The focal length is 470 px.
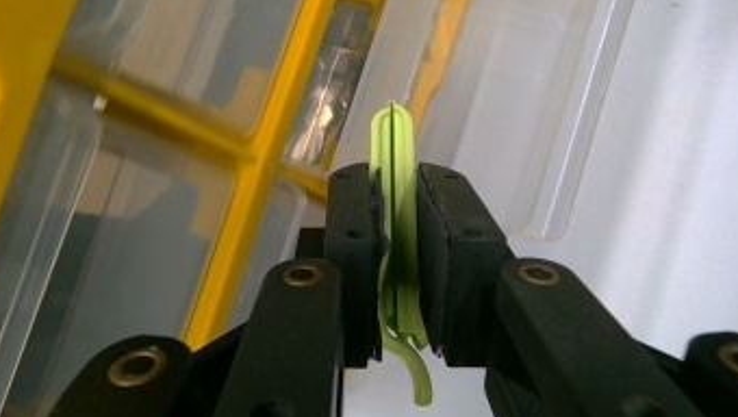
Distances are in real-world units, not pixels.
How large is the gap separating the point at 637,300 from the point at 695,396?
0.286m

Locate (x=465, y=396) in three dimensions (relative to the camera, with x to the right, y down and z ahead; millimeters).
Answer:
(67, 130, 326)

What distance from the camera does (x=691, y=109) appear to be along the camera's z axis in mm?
319

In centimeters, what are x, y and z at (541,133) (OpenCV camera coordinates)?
(12.4, -5.4, 33.9)

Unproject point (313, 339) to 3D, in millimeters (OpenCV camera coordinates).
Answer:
(-7, 17, 62)

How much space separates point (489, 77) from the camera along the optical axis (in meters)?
0.352

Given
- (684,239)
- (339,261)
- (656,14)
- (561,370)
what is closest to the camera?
(561,370)

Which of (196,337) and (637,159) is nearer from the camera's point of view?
(196,337)

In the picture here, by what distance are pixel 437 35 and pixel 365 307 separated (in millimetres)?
293

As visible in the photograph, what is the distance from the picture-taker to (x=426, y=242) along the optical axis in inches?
3.84

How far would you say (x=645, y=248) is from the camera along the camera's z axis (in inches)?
12.37

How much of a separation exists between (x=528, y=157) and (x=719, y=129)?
4.82 inches

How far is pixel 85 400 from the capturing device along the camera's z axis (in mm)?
54

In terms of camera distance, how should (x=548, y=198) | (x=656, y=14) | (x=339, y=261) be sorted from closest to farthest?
(x=339, y=261) < (x=548, y=198) < (x=656, y=14)

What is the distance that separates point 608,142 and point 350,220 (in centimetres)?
29.7

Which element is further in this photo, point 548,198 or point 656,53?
point 656,53

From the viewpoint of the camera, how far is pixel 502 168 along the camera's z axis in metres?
0.342

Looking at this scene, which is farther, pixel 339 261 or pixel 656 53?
pixel 656 53

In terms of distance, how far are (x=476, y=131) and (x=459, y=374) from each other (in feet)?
0.573

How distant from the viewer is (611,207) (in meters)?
0.322

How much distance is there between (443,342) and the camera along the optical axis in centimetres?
8.7

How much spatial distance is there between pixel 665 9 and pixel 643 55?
3.6 cm

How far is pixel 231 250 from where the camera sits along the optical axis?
15.4cm
